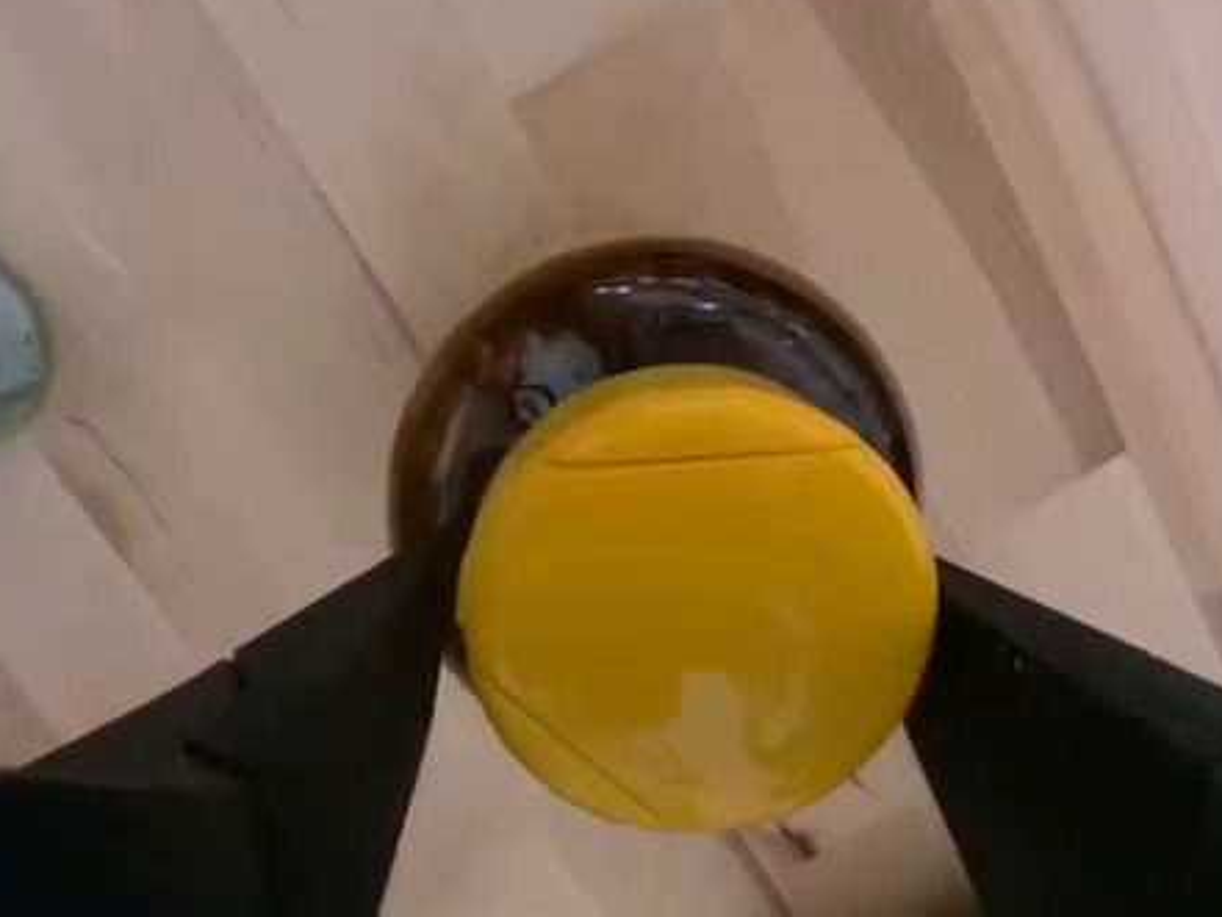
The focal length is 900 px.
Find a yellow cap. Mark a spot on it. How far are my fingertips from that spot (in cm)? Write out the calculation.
Where the fingertips would meet: at (673, 577), depth ≈ 10.9 cm
Yellow cap: at (699, 585), depth ≈ 7.8 cm
Ahead = object depth - fingertip depth = 7.8 - 10.9 = -3.1 cm
Right of the fingertips ≈ -0.1 cm
Down from the fingertips ≈ -0.5 cm
Total distance = √(ahead² + right² + down²) = √((-3.1)² + (-0.1)² + (-0.5)²) = 3.1 cm
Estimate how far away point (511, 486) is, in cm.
7.9
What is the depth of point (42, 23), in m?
0.19
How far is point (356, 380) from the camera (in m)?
0.21
